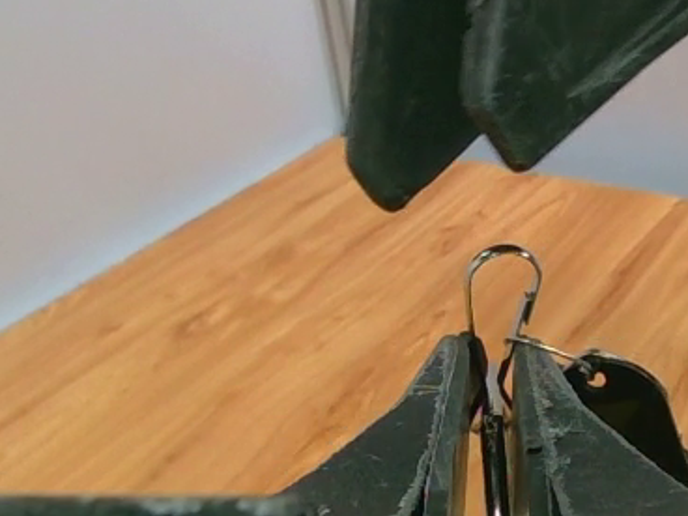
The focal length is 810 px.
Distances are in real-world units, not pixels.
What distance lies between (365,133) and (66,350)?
2.041 feet

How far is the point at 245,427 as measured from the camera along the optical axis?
58.3 cm

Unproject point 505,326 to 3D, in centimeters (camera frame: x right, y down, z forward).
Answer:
(12.7, 5.4, 62.2)

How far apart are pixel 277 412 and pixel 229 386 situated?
55 mm

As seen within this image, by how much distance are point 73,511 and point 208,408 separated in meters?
0.585

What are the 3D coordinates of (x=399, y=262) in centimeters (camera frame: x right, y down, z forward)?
(5.2, 0.4, 73.6)

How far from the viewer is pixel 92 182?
819 millimetres

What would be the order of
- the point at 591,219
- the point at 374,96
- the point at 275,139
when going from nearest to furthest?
the point at 374,96 → the point at 591,219 → the point at 275,139

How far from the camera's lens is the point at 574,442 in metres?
0.092

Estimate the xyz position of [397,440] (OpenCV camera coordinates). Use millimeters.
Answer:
(6, 21, 95)

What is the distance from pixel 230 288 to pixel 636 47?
0.654m

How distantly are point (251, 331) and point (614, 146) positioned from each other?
0.435m

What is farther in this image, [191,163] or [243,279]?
[191,163]

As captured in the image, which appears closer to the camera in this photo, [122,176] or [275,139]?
[122,176]

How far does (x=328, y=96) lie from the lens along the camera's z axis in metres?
1.031

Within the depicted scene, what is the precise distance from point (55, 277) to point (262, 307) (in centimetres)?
22.0

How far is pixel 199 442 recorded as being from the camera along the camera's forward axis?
57.7 centimetres

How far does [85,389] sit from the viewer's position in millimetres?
657

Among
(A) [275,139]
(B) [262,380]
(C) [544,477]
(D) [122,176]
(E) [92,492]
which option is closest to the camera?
(C) [544,477]

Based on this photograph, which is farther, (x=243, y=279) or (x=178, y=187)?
(x=178, y=187)

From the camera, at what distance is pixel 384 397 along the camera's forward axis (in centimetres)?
58.0

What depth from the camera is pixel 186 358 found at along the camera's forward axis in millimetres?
668

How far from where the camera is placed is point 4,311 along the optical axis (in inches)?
30.75
